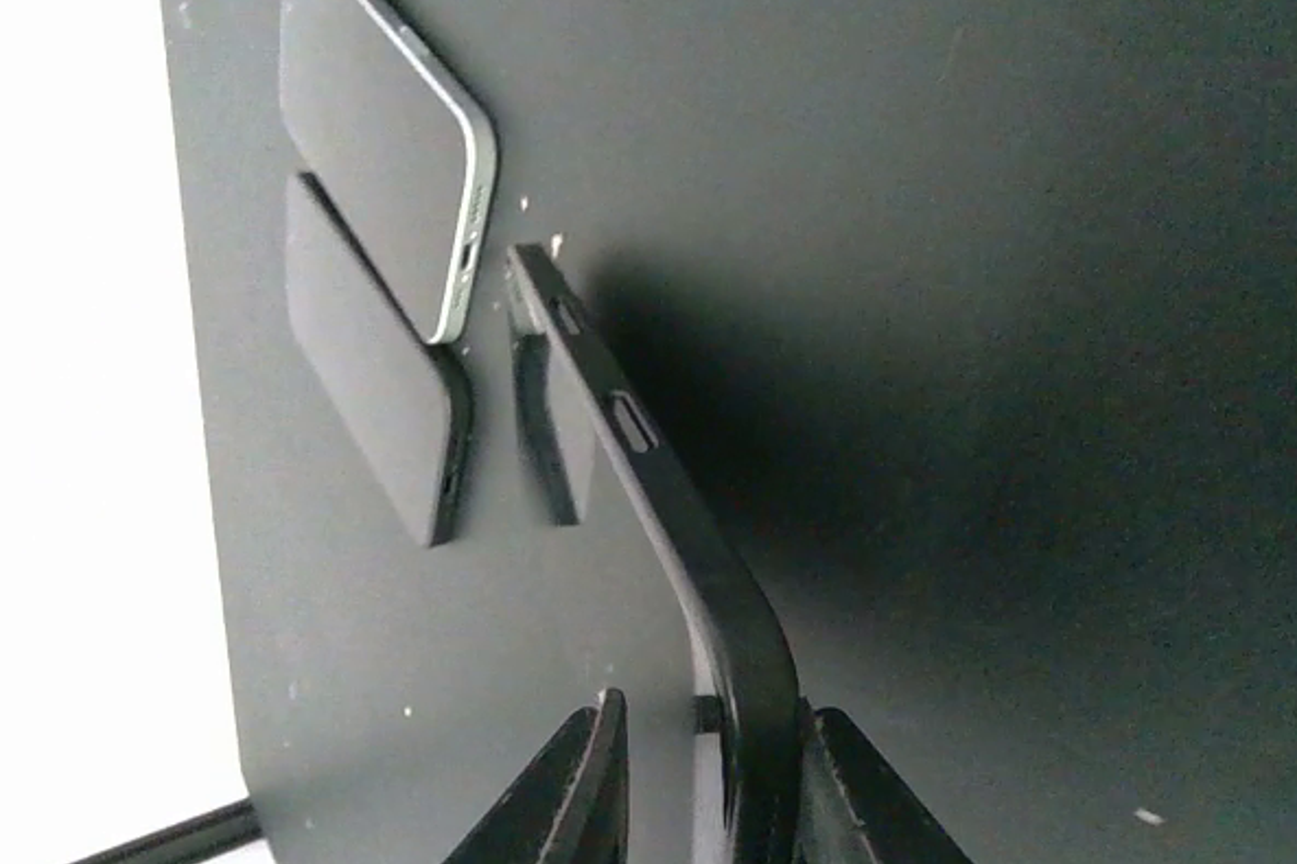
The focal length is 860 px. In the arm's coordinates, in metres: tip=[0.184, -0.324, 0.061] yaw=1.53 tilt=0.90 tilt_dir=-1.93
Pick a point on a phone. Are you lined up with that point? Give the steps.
Phone: at (401, 399)
Spot straight below the gripper: (982, 633)
Error right in the picture ≈ -0.209 m
Error up in the picture ≈ 0.015 m
Picture right, in the arm's axes = (cos(yaw), sin(yaw)) = (cos(1.53), sin(1.53)) = (0.041, 0.999)
Picture up, in the arm's axes = (-sin(yaw), cos(yaw)) = (-0.999, 0.041)
Move = error right × picture right + error up × picture up = -0.209 × (0.041, 0.999) + 0.015 × (-0.999, 0.041) = (-0.024, -0.208) m
Target = tip + move = (0.184, -0.324) + (-0.024, -0.208) = (0.160, -0.532) m
Length of the move = √((-0.024)² + (-0.208)²) = 0.209 m
Lined up (within 0.02 m)? 0.209 ≥ 0.02, so no
